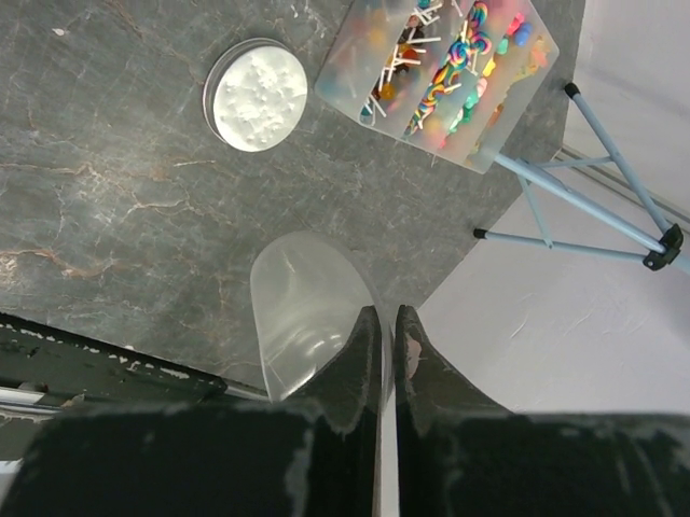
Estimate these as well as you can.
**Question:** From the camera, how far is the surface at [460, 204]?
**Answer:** 73.7 centimeters

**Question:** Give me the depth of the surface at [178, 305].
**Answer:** 44.2 centimeters

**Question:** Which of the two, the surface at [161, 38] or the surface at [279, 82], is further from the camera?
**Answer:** the surface at [279, 82]

